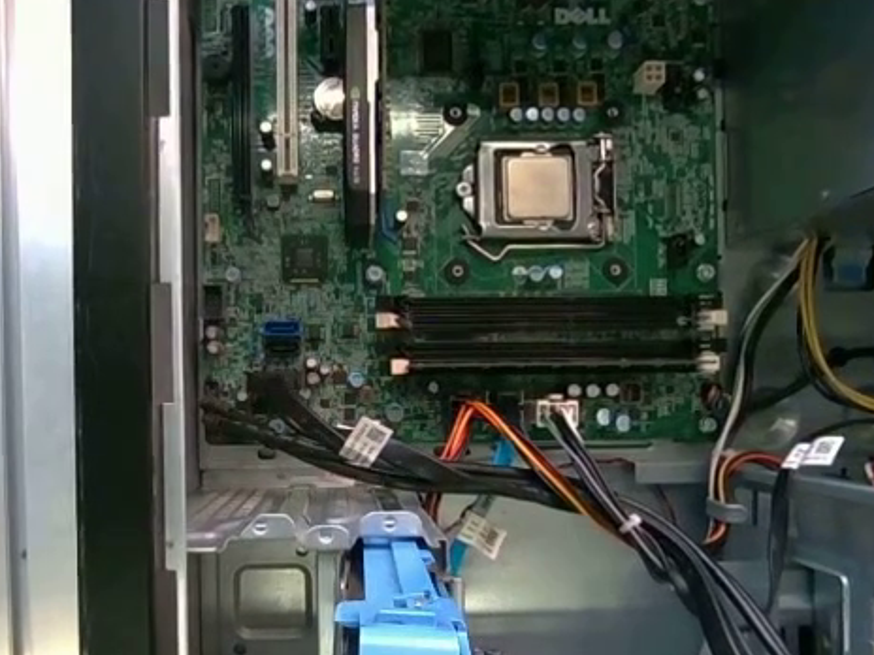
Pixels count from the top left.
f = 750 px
How far would I have to move to get from the bare metal chip at pixel (539,179) to the motherboard at pixel (458,136) in a straight line? Measure in millimetres. 43 mm
How wide is the bare metal chip at pixel (539,179), for grasping purposes? Measure in millimetres. 34 mm
